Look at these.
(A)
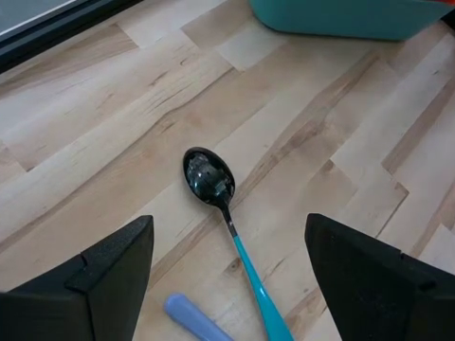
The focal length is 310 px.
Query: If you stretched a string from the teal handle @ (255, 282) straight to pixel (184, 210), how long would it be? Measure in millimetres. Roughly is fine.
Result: 86 mm
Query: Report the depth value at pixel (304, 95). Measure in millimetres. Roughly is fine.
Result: Maybe 356 mm.
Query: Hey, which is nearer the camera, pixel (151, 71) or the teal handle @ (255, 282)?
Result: That's the teal handle @ (255, 282).
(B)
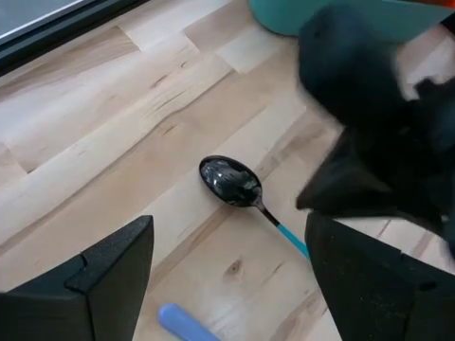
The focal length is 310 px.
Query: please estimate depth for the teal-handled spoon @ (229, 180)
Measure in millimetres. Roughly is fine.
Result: Close to 279 mm.
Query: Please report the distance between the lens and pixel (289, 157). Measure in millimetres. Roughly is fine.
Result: The depth is 325 mm.
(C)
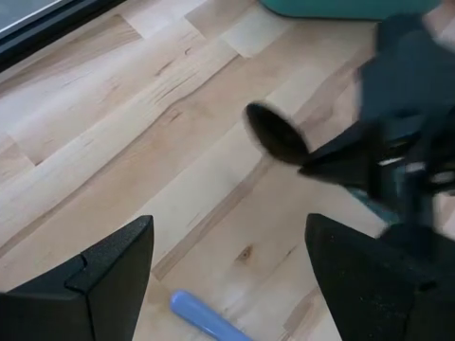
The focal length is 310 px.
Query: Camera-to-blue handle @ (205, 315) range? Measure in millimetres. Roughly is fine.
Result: Looks like 238 mm.
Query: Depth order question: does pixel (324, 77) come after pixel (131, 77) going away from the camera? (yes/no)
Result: yes
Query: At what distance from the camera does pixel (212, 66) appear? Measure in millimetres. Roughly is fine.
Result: Close to 324 mm.
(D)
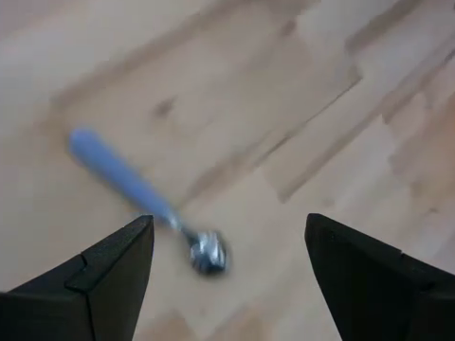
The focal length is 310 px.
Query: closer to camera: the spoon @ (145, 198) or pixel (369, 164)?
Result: The closer one is the spoon @ (145, 198).
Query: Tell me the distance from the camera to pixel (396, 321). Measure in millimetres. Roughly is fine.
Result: About 67 mm from the camera.
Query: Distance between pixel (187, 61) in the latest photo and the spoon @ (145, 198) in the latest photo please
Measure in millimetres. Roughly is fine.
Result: Roughly 115 mm.
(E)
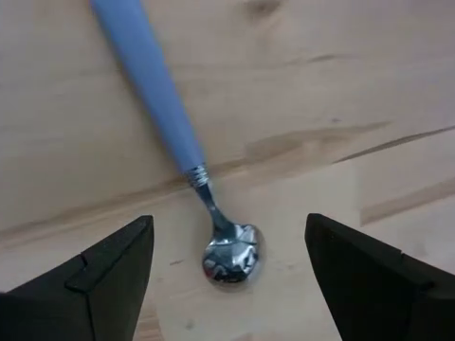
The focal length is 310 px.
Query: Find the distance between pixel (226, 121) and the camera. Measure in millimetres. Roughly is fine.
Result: Roughly 151 mm from the viewpoint.
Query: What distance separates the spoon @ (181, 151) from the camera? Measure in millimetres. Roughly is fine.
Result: 135 mm from the camera.
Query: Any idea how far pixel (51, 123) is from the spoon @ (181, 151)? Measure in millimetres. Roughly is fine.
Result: The distance is about 57 mm.
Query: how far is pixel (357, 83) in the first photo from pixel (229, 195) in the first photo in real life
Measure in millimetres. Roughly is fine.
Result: They're about 228 mm apart.
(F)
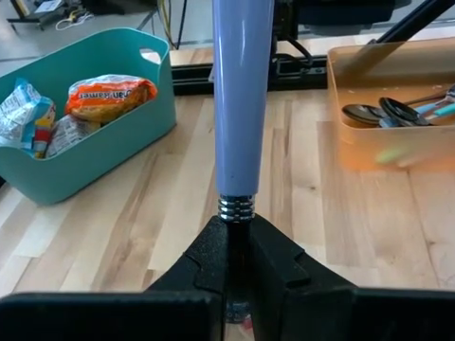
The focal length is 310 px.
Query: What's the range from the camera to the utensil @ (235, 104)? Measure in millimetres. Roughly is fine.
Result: Roughly 84 mm from the viewpoint.
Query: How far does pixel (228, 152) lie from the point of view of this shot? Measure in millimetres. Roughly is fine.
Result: Roughly 90 mm from the viewpoint.
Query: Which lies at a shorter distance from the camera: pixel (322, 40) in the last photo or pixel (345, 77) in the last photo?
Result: Pixel (345, 77) in the last photo, by the look of it.
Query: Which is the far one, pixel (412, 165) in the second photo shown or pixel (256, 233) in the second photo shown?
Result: Pixel (256, 233) in the second photo shown lies farther out.
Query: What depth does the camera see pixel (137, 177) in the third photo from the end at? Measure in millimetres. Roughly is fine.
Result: Looks like 226 mm.
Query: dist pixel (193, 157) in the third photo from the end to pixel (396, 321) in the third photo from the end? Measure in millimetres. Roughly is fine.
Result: Close to 196 mm.
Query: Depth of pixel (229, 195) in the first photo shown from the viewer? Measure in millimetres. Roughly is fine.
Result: Somewhere near 276 mm.
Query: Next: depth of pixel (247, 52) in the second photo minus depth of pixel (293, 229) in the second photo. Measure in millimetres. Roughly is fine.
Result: About 62 mm.
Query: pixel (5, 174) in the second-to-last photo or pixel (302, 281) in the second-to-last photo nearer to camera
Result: That's pixel (5, 174) in the second-to-last photo.
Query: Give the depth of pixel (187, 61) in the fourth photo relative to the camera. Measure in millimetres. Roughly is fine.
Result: Estimated at 247 mm.
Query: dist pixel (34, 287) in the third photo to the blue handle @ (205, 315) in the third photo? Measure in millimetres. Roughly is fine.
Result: Close to 204 mm.
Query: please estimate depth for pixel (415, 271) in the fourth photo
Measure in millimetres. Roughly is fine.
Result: Somewhere near 69 mm.
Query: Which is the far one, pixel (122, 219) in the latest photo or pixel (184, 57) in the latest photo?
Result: Pixel (184, 57) in the latest photo is more distant.
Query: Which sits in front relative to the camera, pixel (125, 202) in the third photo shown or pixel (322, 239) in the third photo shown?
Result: Pixel (322, 239) in the third photo shown is nearer.
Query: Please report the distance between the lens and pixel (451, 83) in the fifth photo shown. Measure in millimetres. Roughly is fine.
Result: Maybe 193 mm.
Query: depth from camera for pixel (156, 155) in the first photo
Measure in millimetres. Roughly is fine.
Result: 284 mm, roughly.
